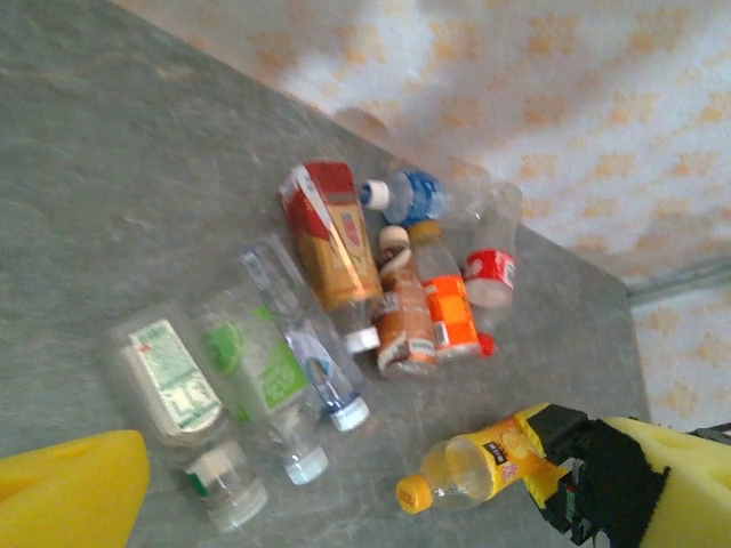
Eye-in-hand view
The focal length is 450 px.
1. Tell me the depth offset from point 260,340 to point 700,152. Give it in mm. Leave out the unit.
210
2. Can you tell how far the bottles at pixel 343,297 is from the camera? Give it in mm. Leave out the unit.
399
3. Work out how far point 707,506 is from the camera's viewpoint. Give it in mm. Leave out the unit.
62
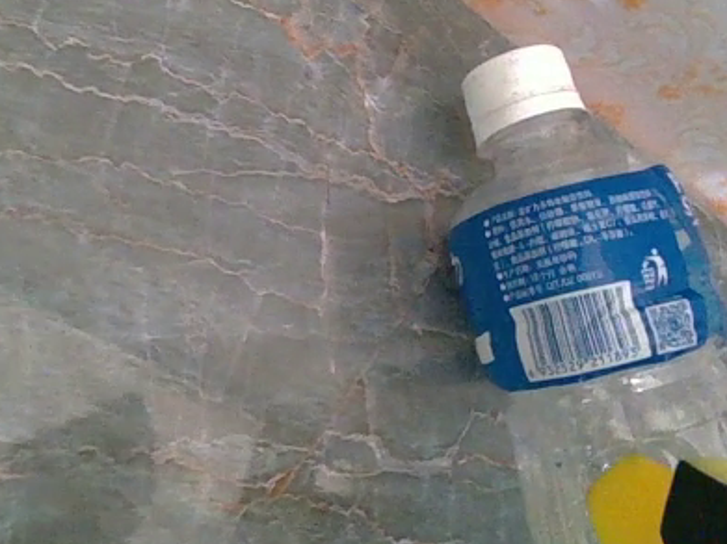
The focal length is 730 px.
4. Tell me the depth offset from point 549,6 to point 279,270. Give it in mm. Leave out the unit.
-57
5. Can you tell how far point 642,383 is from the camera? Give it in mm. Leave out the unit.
185
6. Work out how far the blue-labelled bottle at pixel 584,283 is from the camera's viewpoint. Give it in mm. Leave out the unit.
184
